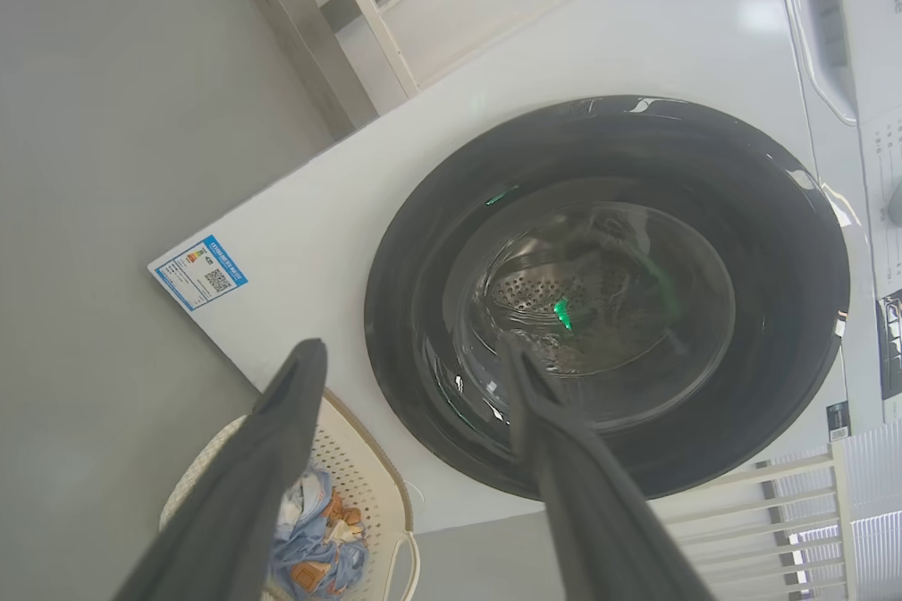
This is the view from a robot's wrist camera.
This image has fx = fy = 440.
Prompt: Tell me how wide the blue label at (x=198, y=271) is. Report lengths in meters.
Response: Roughly 0.07 meters

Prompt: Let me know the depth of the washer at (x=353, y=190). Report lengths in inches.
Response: Roughly 18 inches

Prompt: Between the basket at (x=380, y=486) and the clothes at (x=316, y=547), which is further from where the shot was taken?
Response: The basket

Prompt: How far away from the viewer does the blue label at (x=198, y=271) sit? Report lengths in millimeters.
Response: Roughly 531 millimeters

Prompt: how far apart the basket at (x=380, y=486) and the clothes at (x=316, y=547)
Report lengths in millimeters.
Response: Roughly 133 millimeters

